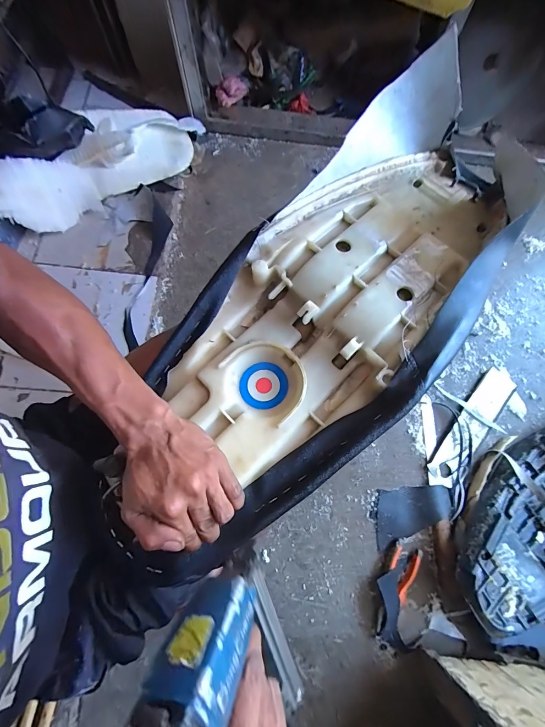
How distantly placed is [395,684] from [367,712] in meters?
0.069

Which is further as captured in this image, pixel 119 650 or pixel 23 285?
pixel 119 650

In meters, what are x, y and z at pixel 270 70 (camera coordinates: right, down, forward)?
(-0.003, -0.793, 0.862)

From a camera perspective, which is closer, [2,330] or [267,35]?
[2,330]

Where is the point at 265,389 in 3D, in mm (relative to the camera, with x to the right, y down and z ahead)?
(-7, 33, 384)

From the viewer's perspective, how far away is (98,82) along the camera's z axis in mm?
847

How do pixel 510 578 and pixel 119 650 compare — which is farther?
pixel 510 578

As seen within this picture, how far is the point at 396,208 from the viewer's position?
0.425 metres

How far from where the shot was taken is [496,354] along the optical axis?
2.440 ft

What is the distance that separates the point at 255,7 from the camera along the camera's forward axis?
77.4cm

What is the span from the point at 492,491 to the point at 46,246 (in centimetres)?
110.2

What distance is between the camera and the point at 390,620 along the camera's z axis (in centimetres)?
56.7

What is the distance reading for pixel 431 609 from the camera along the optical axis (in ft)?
1.923

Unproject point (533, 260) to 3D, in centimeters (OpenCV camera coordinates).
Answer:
(70.9, -27.8, 82.1)

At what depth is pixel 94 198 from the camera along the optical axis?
2.553ft

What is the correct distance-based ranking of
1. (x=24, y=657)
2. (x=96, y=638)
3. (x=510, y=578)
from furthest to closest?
1. (x=510, y=578)
2. (x=96, y=638)
3. (x=24, y=657)

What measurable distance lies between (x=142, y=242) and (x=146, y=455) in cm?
64.1

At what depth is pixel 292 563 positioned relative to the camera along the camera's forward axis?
0.609 m

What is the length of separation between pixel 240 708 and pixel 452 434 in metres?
0.636

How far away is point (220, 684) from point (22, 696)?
0.777 ft

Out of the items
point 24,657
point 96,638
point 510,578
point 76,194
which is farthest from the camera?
point 76,194

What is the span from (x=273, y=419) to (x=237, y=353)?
0.091m

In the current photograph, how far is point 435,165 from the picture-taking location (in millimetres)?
468
